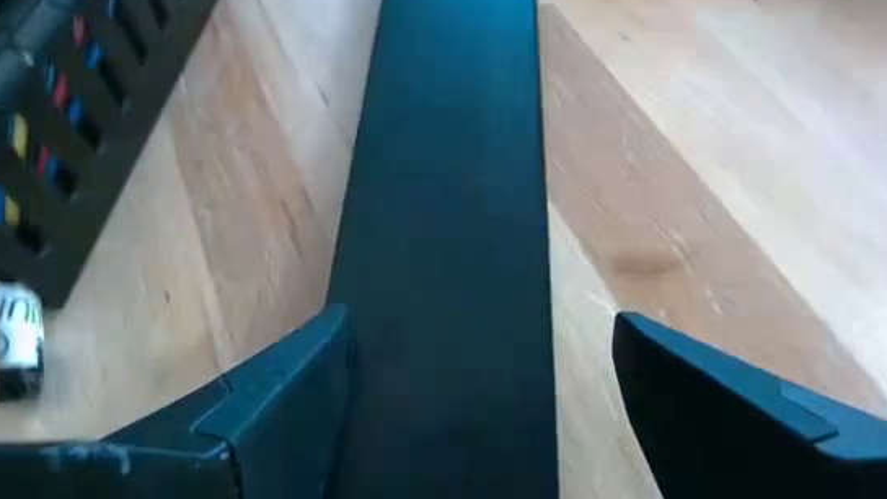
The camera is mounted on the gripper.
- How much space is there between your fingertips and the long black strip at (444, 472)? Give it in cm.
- Approximately 2.8cm
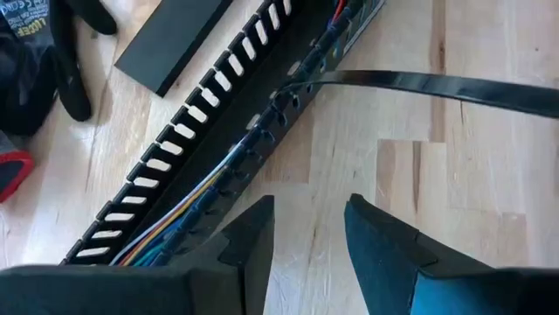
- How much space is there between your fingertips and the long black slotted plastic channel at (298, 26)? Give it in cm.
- Approximately 16.3cm
